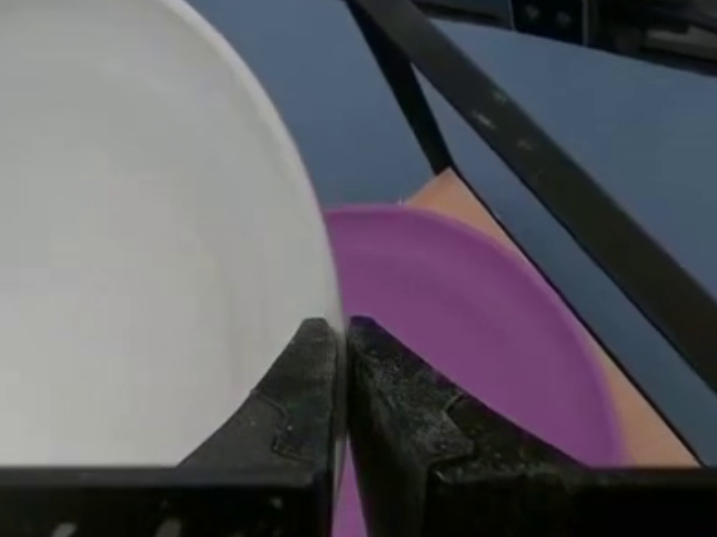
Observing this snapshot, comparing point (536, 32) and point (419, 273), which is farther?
point (536, 32)

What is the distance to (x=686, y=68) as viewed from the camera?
308mm

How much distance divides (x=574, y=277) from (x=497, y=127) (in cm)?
17.6

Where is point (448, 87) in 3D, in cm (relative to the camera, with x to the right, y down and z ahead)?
(2.1, -4.4, 14.7)

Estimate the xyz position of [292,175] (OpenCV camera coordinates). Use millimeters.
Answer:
(-12, -17, 106)

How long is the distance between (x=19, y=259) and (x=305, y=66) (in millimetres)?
303

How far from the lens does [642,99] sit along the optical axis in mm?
310

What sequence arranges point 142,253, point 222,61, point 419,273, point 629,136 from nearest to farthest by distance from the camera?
point 222,61 < point 142,253 < point 419,273 < point 629,136

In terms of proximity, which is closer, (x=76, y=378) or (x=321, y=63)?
(x=76, y=378)

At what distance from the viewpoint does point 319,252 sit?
10.5 centimetres

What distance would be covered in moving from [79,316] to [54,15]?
7.0 cm

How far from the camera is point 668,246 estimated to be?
0.938 ft

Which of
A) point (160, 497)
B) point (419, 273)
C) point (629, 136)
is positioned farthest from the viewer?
point (629, 136)

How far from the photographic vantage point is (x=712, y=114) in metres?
0.295

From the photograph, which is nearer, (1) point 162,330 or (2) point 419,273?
(1) point 162,330

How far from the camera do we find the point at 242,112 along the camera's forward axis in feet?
0.369

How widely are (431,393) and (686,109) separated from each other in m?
0.282

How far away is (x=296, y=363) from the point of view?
85 mm

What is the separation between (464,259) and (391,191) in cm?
13.0

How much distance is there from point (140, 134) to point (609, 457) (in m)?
0.168

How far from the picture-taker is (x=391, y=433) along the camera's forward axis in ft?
0.241

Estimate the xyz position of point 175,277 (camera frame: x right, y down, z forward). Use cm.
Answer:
(-4.2, 0.2, 13.2)

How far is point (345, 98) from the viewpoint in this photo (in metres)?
0.384
